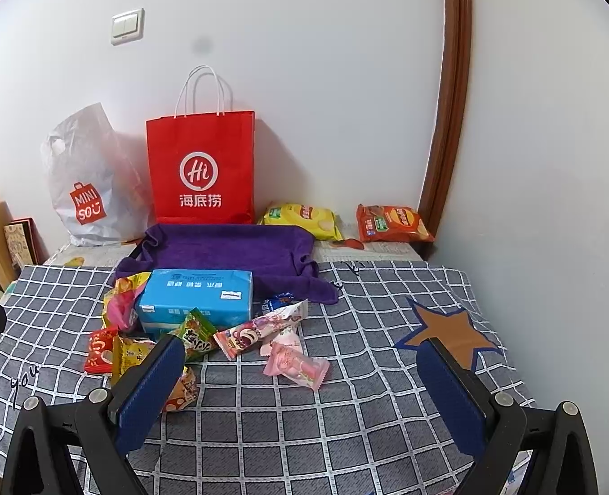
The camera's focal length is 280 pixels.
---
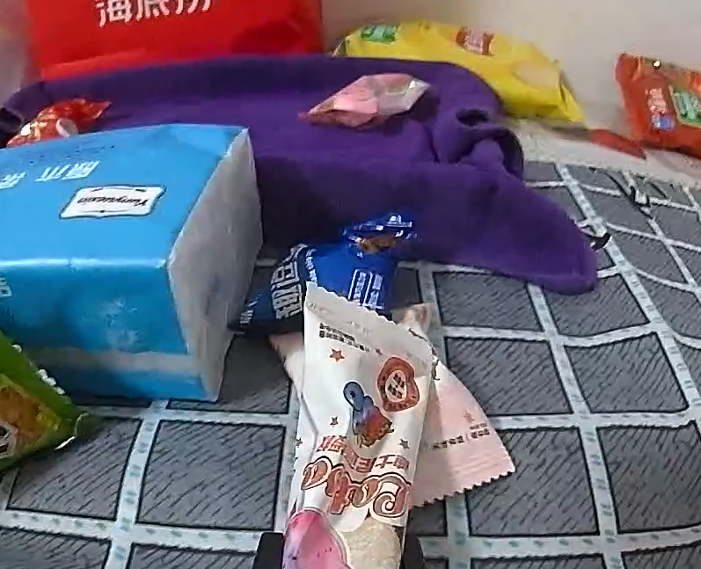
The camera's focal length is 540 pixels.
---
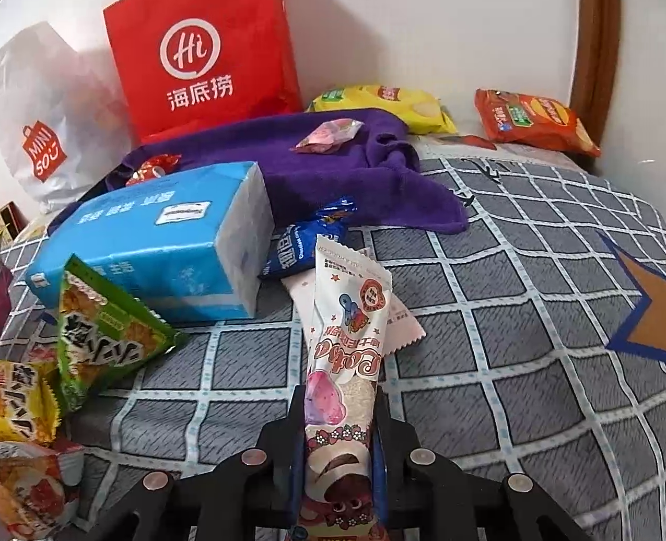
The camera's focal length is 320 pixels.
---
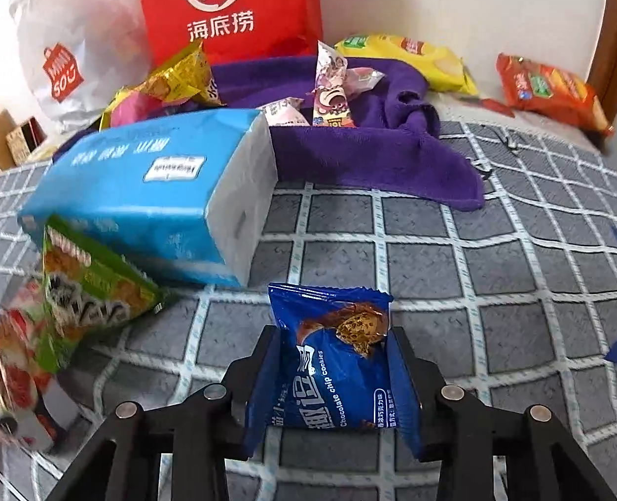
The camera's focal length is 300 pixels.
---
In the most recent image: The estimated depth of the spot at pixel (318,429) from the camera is 10.1 cm.
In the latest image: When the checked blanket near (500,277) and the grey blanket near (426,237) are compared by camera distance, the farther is the grey blanket.
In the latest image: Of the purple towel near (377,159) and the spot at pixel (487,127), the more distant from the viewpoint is the spot at pixel (487,127).
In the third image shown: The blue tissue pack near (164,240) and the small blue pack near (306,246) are 7.3 cm apart.
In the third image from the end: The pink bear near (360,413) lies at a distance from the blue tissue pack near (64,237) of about 8.7 cm.
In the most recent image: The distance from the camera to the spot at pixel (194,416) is 6.5 cm.
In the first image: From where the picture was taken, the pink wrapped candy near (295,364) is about 29.8 cm away.
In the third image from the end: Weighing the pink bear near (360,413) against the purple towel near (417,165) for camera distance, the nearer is the pink bear.
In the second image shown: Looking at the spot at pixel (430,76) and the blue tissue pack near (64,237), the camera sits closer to the blue tissue pack near (64,237).
